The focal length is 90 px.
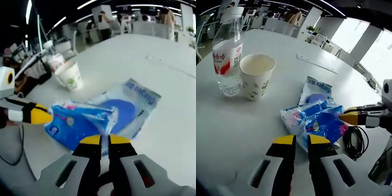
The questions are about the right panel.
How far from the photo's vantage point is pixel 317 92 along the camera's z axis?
264 millimetres

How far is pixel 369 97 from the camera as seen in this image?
556mm

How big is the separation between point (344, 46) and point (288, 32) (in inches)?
127.37

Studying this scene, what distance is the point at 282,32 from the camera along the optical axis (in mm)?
787

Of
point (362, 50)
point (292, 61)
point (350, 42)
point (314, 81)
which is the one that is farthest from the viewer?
point (350, 42)

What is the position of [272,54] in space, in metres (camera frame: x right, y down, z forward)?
(-0.100, -0.191, 0.339)

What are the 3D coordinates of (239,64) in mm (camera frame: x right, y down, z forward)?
(-91, -54, 114)

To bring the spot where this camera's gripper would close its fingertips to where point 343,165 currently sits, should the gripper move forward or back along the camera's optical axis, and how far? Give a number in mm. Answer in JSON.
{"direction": "back", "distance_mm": 83}

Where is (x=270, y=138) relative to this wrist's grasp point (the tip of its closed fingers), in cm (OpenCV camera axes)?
(-5.3, 2.4, 1.6)

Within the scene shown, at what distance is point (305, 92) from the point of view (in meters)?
0.235

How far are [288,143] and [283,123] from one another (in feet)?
0.295

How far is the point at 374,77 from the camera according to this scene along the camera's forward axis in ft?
5.168

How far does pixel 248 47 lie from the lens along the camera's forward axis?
1.044 ft

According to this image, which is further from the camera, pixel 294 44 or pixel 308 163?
pixel 294 44

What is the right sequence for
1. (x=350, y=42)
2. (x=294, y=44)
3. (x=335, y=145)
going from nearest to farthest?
1. (x=335, y=145)
2. (x=294, y=44)
3. (x=350, y=42)

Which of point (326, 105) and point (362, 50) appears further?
point (362, 50)

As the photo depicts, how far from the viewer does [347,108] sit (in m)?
0.294

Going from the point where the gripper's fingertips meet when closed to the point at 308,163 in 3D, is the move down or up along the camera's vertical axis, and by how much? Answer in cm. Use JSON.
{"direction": "down", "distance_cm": 7.6}

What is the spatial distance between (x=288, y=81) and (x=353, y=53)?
3.289m

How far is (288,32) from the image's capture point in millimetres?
808

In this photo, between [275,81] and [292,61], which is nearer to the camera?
[275,81]

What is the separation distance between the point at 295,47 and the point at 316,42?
2.871 metres

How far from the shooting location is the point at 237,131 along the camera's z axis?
12.3 centimetres

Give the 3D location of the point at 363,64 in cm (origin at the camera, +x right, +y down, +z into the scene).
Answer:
(217.7, -107.3, 193.2)

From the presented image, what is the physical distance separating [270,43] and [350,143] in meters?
0.604

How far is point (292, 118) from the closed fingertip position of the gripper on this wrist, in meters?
0.025
